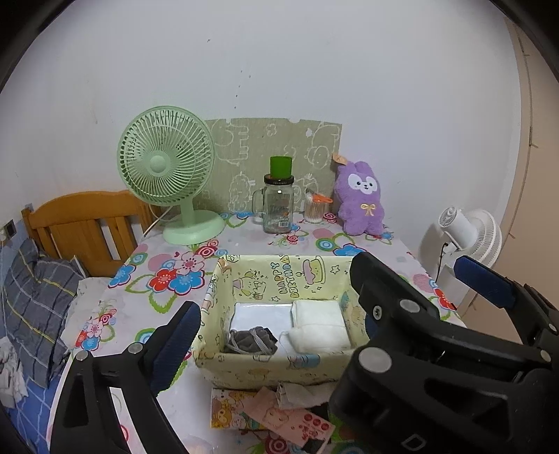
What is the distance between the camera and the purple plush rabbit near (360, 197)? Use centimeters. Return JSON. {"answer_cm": 52.1}
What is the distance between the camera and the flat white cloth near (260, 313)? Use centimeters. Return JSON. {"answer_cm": 30.7}
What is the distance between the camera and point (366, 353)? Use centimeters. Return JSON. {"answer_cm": 4.3}
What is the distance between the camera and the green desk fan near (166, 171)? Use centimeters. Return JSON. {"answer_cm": 34.3}
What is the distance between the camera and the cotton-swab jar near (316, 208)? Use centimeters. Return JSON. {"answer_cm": 56.8}
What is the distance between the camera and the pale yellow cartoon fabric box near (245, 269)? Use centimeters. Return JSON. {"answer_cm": 28.8}
